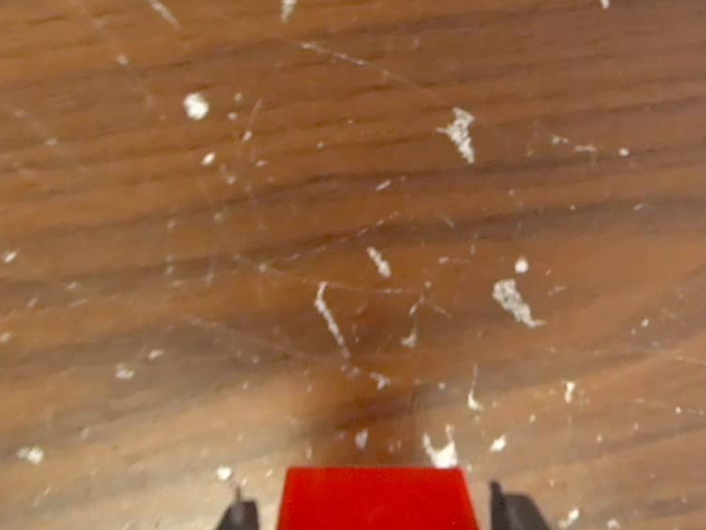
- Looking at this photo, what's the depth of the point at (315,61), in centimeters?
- 13.1 cm
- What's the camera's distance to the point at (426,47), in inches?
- 5.2 in
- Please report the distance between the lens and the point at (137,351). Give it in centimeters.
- 13.8 cm
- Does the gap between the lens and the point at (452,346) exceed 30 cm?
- No
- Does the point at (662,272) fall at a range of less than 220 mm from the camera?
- Yes
